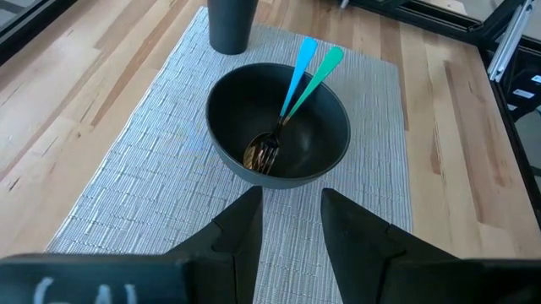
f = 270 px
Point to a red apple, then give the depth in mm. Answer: I can't see the red apple here.
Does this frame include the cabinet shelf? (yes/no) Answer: no
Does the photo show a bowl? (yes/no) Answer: yes
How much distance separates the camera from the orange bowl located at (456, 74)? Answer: I can't answer that: there isn't an orange bowl in the photo.
